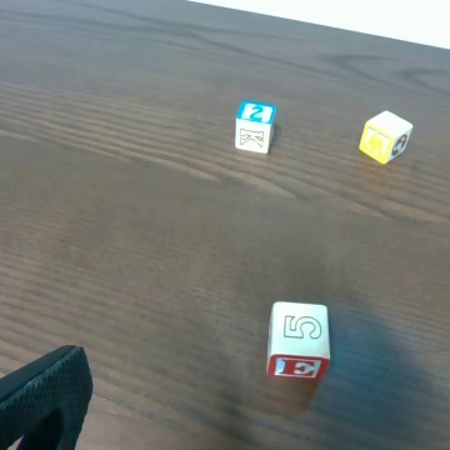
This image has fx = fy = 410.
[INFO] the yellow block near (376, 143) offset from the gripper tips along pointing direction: 27.5 cm
